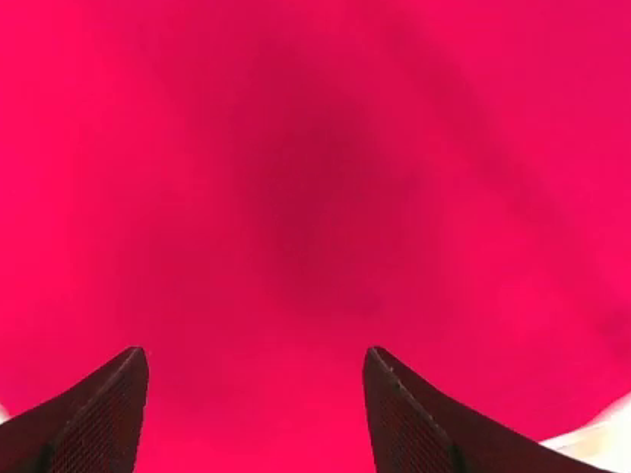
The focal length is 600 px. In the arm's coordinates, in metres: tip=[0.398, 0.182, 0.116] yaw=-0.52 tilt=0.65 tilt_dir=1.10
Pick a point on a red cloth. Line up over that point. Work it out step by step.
Red cloth: pixel (256, 146)
Where the gripper would land: (266, 279)
Gap right in the picture ≈ -0.003 m
Gap up in the picture ≈ 0.051 m
Picture right, in the arm's axes = (cos(yaw), sin(yaw)) = (cos(-0.52), sin(-0.52)) = (0.868, -0.497)
Picture up, in the arm's axes = (-sin(yaw), cos(yaw)) = (0.497, 0.868)
Move = gap right × picture right + gap up × picture up = -0.003 × (0.868, -0.497) + 0.051 × (0.497, 0.868) = (0.023, 0.046) m
New position = tip + move = (0.398, 0.182) + (0.023, 0.046) = (0.421, 0.228) m
Length of the move = √(0.023² + 0.046²) = 0.051 m
Already lined up (within 0.02 m)? 0.051 ≥ 0.02, so no
